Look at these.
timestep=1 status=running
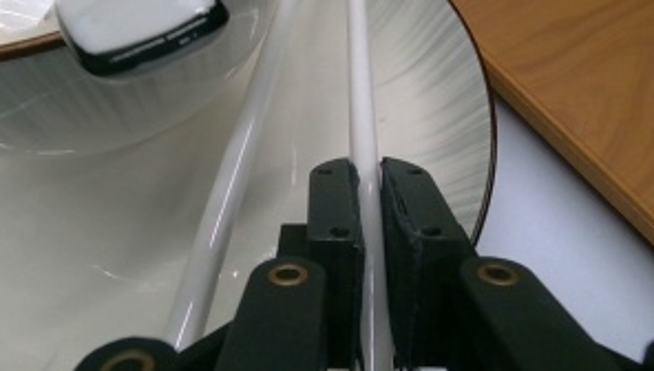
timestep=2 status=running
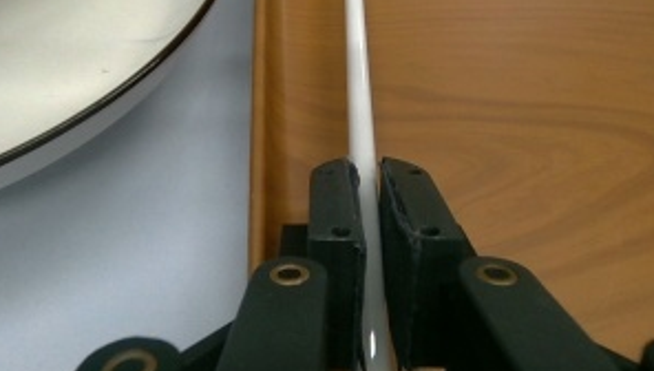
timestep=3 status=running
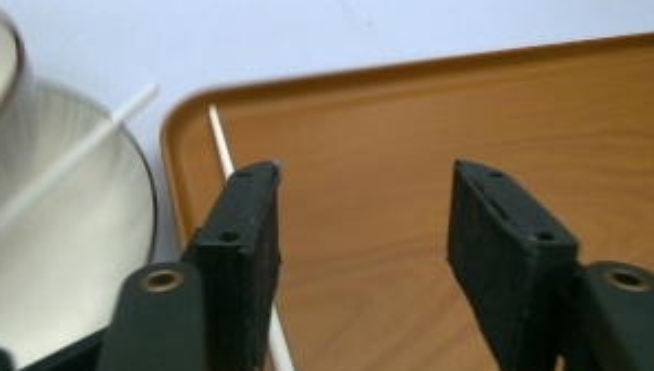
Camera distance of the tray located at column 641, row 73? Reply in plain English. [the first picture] Around 16.2 centimeters.
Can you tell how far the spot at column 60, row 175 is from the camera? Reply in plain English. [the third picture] Around 20.2 centimeters.
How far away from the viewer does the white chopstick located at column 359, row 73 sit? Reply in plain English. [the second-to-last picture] Maybe 13.0 centimeters.
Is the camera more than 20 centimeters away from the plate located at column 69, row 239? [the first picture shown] No.
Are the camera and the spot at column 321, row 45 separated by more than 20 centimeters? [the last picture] Yes.
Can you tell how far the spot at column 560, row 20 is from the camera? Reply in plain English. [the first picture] Depth: 17.2 centimeters.
